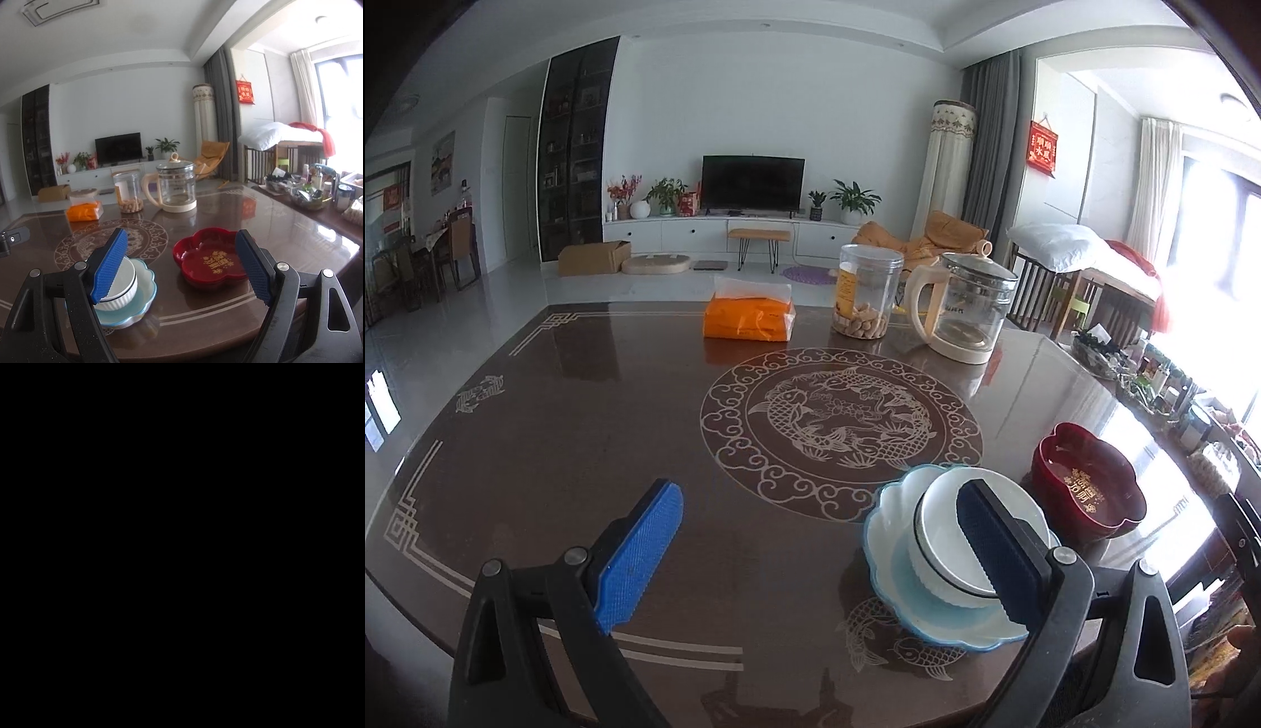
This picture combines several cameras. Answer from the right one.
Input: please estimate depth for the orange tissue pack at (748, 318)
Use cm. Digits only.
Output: 53.0
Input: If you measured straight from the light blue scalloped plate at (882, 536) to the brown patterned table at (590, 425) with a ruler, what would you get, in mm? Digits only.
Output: 336
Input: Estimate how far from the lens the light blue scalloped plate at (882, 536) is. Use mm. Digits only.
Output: 236
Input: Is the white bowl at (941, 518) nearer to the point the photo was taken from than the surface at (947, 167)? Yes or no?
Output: Yes.
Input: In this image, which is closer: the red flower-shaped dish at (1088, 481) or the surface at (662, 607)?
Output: surface at (662, 607)
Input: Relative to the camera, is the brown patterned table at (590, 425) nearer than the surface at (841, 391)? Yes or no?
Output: Yes.
